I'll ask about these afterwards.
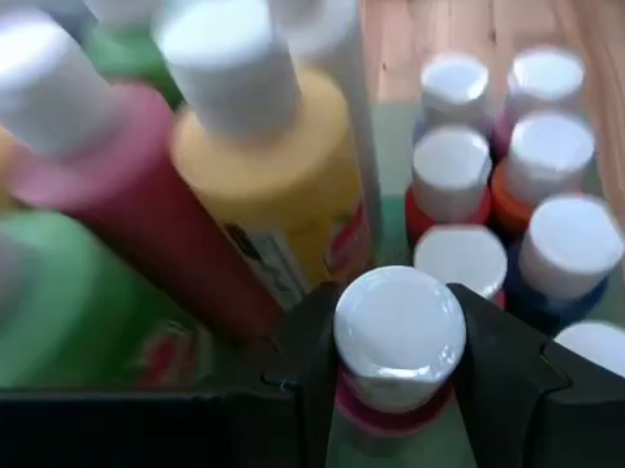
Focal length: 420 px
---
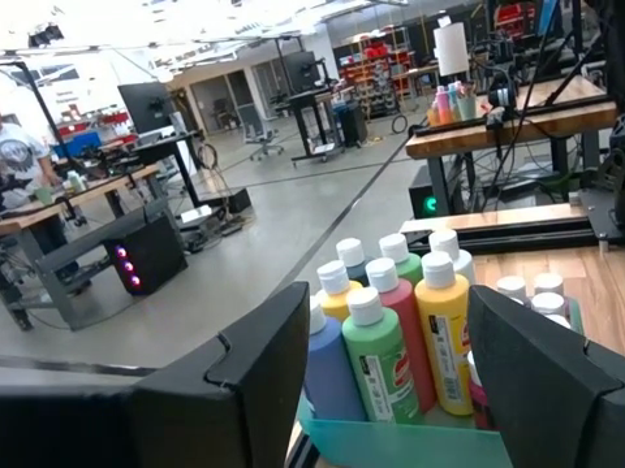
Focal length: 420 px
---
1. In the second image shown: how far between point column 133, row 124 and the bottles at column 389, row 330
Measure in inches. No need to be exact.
147 inches
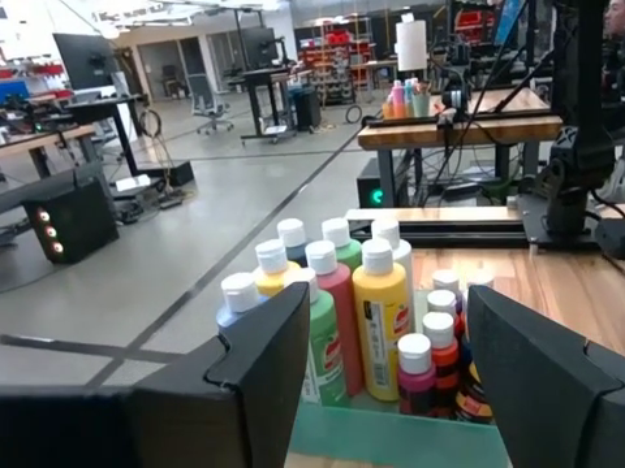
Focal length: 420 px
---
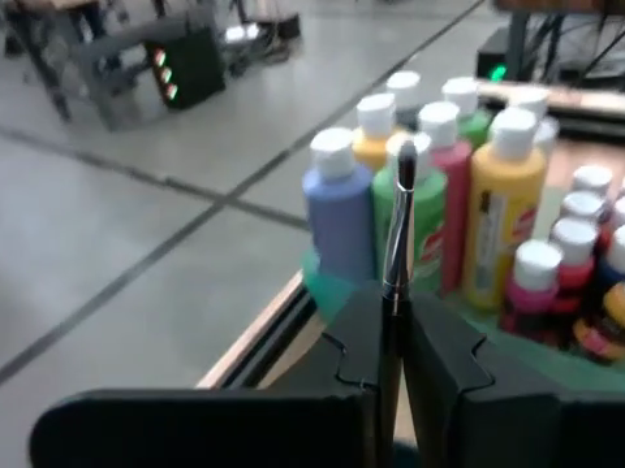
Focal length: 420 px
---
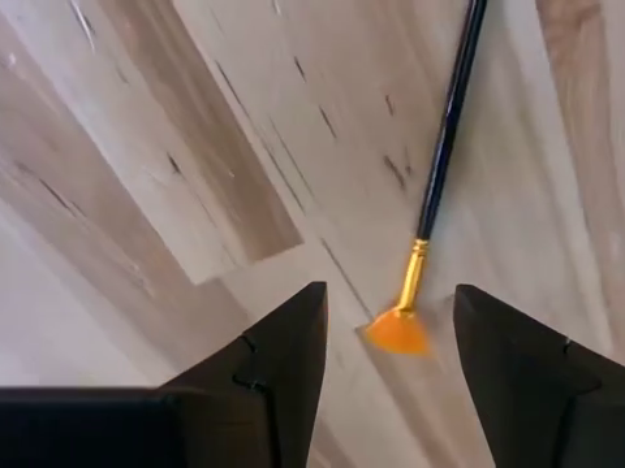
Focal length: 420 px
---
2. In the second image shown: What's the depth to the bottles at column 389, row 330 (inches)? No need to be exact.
13 inches
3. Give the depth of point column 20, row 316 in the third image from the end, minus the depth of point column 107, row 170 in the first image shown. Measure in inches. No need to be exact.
93 inches
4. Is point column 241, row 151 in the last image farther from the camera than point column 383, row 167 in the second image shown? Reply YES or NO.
NO
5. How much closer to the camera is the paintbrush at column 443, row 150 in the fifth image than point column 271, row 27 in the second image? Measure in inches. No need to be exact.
211 inches
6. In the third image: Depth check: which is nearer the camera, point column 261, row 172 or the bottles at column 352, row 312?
The bottles at column 352, row 312
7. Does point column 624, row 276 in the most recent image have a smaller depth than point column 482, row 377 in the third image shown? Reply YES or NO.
NO
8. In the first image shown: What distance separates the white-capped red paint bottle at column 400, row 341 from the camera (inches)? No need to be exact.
3 inches
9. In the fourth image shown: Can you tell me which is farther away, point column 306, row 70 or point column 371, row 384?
Point column 306, row 70
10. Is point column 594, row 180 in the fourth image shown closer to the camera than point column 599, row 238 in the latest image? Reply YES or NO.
NO
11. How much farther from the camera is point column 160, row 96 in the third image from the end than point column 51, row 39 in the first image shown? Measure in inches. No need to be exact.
226 inches
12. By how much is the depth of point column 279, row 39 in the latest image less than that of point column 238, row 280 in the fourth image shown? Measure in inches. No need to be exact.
61 inches
